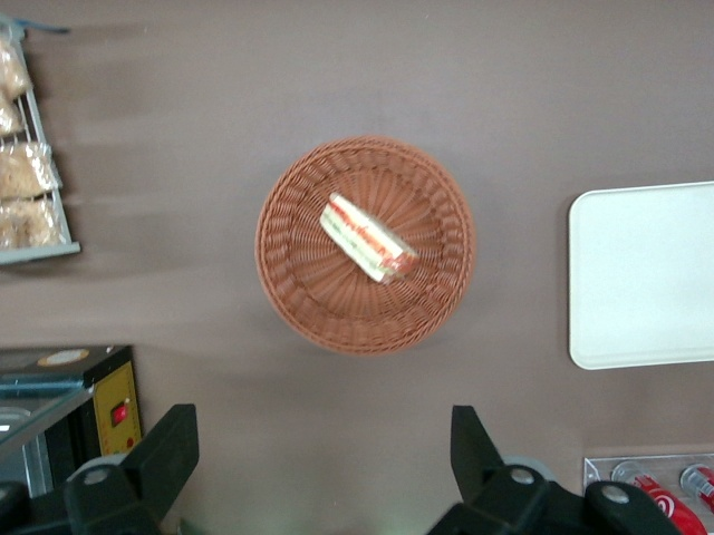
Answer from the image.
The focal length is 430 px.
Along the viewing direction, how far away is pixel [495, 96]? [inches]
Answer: 23.5 inches
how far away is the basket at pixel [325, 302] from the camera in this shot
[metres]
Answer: 0.633 metres
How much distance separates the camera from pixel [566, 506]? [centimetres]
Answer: 10.0 centimetres
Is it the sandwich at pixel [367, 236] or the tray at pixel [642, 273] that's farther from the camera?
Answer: The tray
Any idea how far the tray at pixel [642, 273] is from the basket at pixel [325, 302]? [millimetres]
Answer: 467 millimetres
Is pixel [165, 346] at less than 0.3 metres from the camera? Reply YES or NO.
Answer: NO
